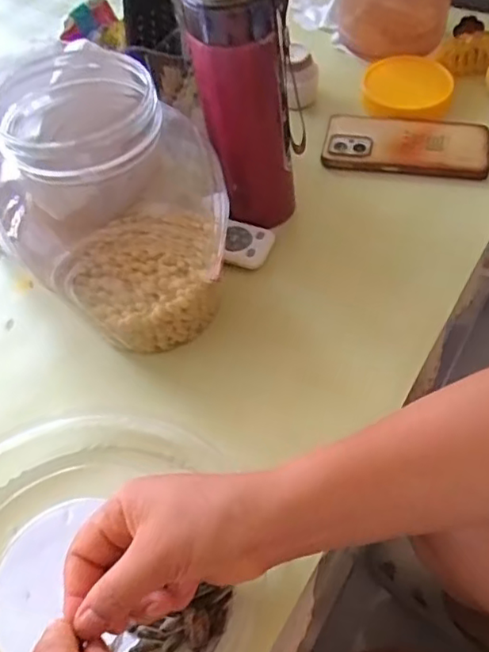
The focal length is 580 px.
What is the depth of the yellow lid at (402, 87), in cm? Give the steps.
Opposite edges: (361, 87), (454, 87)
Actual size ≈ 9.7 cm
Size in pixels = 454 − 361 = 93 px
Depth = focal length × actual size / size in pixels = 580 × 9.7 / 93 = 60.5 cm
